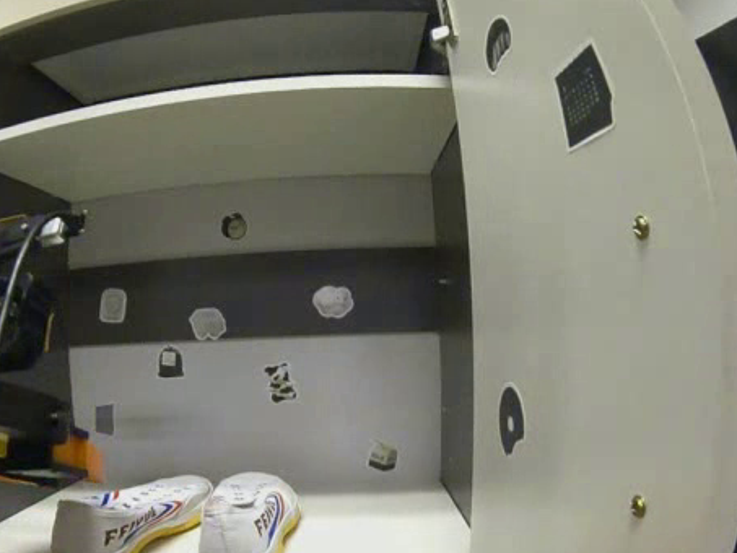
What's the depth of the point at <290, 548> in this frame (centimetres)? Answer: Approx. 38.8 centimetres.
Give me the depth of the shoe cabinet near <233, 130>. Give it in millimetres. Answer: Approx. 503 millimetres.
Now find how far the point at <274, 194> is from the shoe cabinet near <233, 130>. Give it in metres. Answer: Approx. 0.174 metres.
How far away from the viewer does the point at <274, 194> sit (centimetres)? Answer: Approx. 66.9 centimetres.
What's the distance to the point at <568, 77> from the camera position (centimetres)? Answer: Approx. 19.0 centimetres.
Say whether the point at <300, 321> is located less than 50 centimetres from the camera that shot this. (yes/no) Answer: No.
